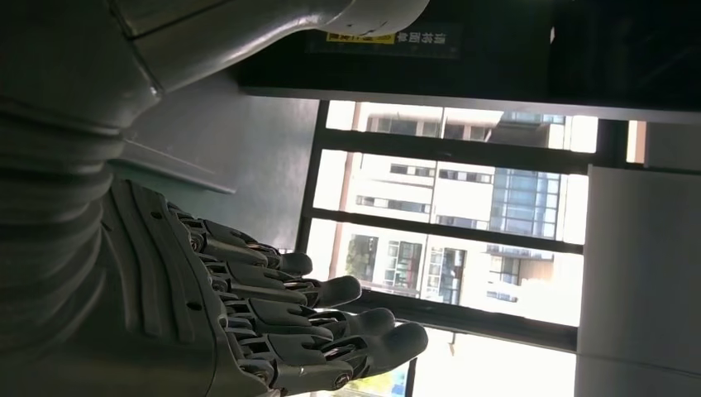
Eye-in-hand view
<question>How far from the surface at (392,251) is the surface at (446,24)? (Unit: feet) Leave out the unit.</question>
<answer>6.0</answer>
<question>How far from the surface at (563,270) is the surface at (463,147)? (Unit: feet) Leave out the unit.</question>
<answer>2.9</answer>
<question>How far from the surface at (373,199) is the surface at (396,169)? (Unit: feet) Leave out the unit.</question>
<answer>0.8</answer>
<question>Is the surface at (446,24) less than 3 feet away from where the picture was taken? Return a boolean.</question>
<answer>True</answer>
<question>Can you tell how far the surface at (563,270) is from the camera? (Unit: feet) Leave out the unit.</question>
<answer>6.5</answer>
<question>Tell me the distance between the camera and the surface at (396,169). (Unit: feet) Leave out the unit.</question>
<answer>7.4</answer>
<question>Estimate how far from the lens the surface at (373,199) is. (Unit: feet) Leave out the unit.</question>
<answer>7.4</answer>
